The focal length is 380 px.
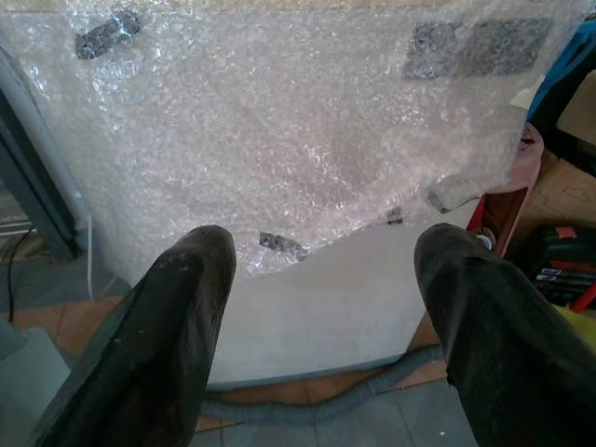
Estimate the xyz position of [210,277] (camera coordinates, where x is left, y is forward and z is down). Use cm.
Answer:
(1.9, 8.1, 1.2)

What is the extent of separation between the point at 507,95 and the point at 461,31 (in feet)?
0.301

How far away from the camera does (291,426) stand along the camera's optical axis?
0.828m

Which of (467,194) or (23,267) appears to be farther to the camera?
(23,267)

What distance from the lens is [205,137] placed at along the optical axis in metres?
0.336

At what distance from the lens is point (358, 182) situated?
37.6 cm

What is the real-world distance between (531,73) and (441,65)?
0.338 feet

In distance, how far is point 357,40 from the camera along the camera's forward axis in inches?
12.13

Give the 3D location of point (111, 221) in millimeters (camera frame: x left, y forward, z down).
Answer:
(198, 397, -2)

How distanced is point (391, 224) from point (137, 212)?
0.862 feet

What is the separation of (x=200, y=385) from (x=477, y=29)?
0.359m

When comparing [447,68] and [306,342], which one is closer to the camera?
[447,68]

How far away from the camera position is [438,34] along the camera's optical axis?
31.7cm

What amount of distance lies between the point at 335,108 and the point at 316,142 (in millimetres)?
36

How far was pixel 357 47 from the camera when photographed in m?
0.311

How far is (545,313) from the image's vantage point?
0.063 meters

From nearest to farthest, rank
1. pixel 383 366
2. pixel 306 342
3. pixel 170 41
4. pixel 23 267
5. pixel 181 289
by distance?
pixel 181 289 → pixel 170 41 → pixel 306 342 → pixel 383 366 → pixel 23 267

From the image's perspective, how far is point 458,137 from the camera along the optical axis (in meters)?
0.377

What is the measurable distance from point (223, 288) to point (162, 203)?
0.297 metres

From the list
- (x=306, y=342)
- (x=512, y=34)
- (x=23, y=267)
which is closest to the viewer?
(x=512, y=34)

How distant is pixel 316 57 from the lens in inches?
12.23

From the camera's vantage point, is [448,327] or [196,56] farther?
[196,56]

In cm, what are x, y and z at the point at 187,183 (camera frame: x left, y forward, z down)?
(10.6, 35.8, -3.7)
